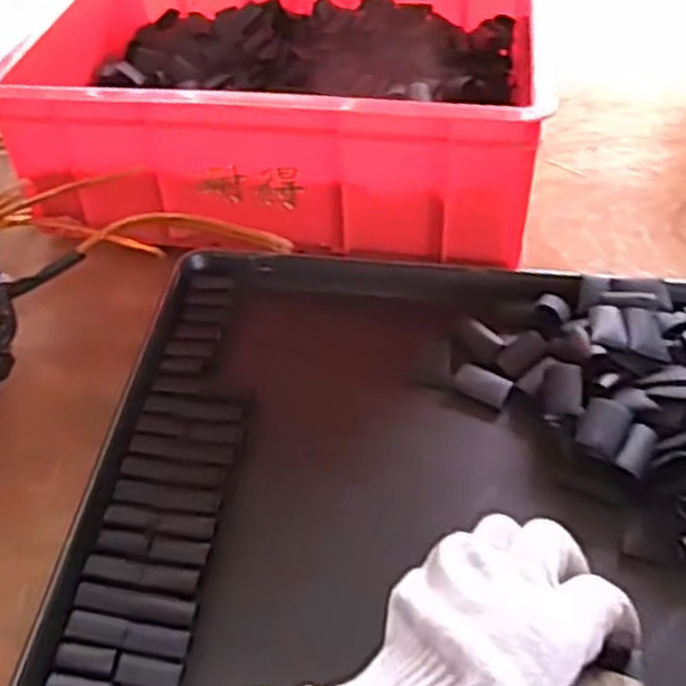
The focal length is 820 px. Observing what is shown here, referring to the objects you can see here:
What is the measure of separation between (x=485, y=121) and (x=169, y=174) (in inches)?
9.02

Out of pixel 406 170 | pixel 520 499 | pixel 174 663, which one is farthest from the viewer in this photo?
pixel 406 170

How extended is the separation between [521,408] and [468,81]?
0.27 m

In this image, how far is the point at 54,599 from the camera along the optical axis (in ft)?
1.49

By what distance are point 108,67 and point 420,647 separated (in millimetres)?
532

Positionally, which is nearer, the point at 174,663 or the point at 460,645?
the point at 460,645

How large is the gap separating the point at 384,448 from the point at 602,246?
0.24m

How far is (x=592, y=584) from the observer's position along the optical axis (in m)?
0.43

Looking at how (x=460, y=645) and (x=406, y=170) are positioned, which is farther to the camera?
(x=406, y=170)

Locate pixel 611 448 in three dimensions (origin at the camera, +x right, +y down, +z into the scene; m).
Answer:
(0.145, 0.051, 0.501)

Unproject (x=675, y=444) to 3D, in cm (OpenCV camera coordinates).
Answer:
(17.8, 4.8, 50.0)

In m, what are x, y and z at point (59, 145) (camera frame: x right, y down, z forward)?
(-0.212, -0.146, 0.575)

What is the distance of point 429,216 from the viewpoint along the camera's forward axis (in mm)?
579

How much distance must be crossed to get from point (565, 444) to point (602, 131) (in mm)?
330

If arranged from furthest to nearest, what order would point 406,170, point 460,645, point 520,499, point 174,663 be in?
point 406,170 → point 520,499 → point 174,663 → point 460,645

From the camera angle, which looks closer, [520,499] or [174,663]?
[174,663]

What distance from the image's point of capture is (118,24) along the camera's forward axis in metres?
0.72

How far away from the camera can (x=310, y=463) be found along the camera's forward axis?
0.51 meters

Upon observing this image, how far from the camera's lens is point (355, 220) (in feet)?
1.94

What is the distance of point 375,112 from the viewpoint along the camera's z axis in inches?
20.54

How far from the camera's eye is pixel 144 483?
501 millimetres

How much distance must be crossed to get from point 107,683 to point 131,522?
8.1 cm

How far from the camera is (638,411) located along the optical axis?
51.5 centimetres
